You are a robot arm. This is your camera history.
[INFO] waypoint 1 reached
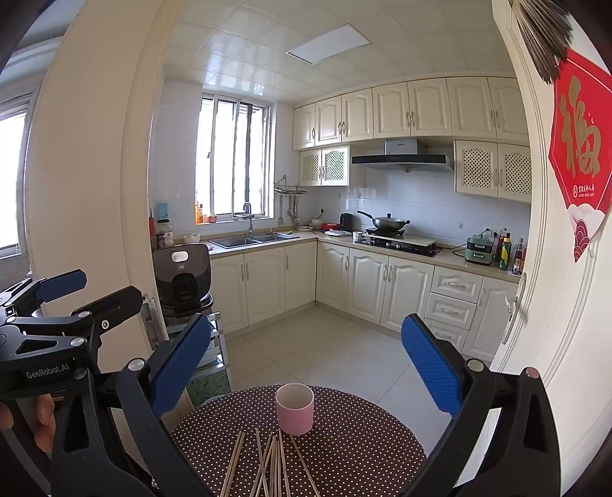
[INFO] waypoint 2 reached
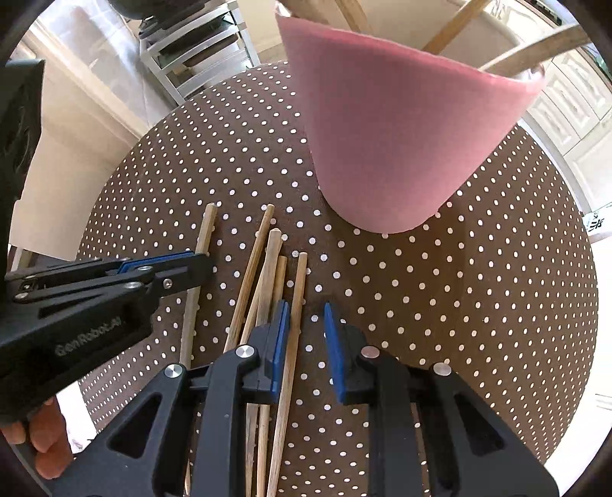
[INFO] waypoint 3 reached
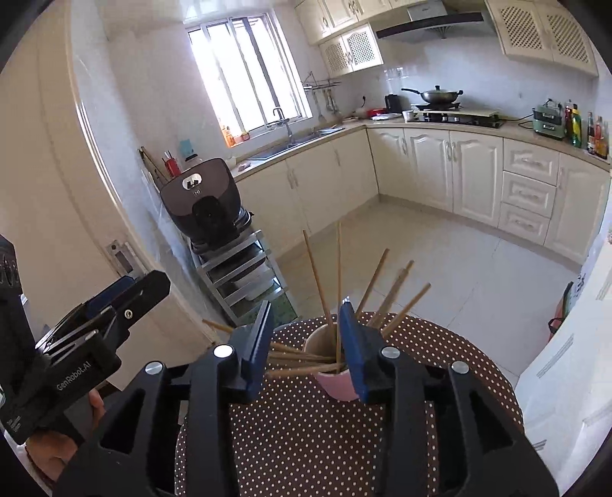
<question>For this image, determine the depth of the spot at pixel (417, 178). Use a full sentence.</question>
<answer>The depth at the spot at pixel (417, 178) is 5.7 feet.</answer>
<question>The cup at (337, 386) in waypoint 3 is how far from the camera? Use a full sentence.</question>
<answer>The distance between the lens and the cup at (337, 386) in waypoint 3 is 0.9 feet.</answer>
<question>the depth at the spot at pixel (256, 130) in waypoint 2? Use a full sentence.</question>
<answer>The depth of the spot at pixel (256, 130) in waypoint 2 is 0.5 feet.</answer>
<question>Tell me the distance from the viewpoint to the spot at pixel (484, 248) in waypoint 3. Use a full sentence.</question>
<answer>The spot at pixel (484, 248) in waypoint 3 is at a depth of 4.2 feet.</answer>
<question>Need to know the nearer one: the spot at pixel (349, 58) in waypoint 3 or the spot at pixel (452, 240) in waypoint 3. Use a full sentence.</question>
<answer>From the camera's viewpoint, the closer of the spot at pixel (349, 58) in waypoint 3 and the spot at pixel (452, 240) in waypoint 3 is the spot at pixel (452, 240) in waypoint 3.</answer>
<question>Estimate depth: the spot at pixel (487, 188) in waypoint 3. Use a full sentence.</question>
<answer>The z-distance from the camera to the spot at pixel (487, 188) in waypoint 3 is 4.0 feet.</answer>
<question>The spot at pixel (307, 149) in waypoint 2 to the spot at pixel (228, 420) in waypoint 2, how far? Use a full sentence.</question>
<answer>The distance from the spot at pixel (307, 149) in waypoint 2 to the spot at pixel (228, 420) in waypoint 2 is 0.5 feet.</answer>
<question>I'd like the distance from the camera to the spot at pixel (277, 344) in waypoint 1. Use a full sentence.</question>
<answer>Along the camera's viewing axis, the spot at pixel (277, 344) in waypoint 1 is 6.0 feet out.</answer>
